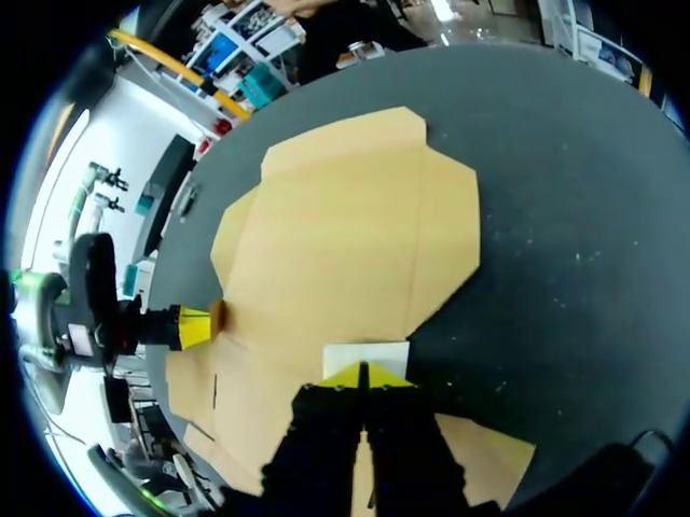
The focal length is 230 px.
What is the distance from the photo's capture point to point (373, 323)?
0.420 ft

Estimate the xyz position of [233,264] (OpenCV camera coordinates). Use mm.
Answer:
(-132, -13, 209)

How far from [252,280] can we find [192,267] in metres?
0.188

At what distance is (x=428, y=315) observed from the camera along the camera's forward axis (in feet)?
0.364

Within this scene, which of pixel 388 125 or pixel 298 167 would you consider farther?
pixel 298 167

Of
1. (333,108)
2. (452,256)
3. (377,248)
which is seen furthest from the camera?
(333,108)

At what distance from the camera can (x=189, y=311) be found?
163 millimetres

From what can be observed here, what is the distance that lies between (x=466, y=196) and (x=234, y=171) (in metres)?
0.344

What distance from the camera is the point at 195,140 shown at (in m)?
2.238

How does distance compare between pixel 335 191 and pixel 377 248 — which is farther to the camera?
pixel 335 191

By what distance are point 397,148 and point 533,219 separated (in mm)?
112

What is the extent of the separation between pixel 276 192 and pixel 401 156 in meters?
0.129

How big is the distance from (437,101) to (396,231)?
143 millimetres

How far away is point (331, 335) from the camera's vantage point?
5.47 inches

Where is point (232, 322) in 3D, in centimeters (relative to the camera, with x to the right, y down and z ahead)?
(-12.4, 4.5, 19.1)

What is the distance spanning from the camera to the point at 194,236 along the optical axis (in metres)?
0.308

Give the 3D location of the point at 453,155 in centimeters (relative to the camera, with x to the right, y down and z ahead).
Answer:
(6.5, -8.5, 13.4)

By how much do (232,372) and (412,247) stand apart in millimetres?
195

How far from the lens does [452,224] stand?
11.5cm

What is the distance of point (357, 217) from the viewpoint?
0.500 feet

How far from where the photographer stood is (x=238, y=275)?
200 mm

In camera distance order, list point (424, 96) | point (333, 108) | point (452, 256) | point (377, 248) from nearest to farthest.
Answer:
point (452, 256) → point (377, 248) → point (424, 96) → point (333, 108)

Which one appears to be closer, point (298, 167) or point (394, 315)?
point (394, 315)
